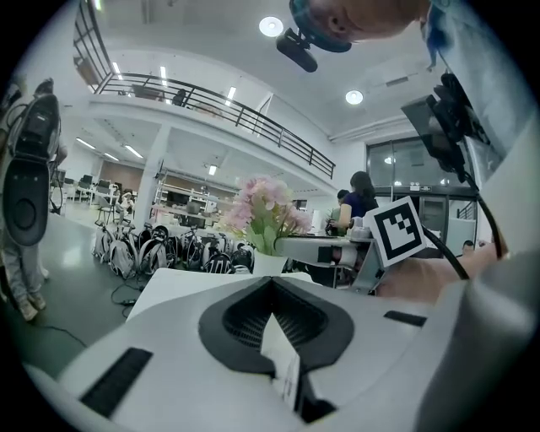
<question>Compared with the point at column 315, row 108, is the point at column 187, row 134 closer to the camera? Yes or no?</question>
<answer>Yes</answer>
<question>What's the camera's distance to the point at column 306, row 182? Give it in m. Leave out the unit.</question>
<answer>3.79</answer>
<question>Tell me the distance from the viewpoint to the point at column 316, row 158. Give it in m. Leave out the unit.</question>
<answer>4.04</answer>
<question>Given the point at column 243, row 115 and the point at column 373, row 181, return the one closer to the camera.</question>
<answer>point at column 243, row 115</answer>
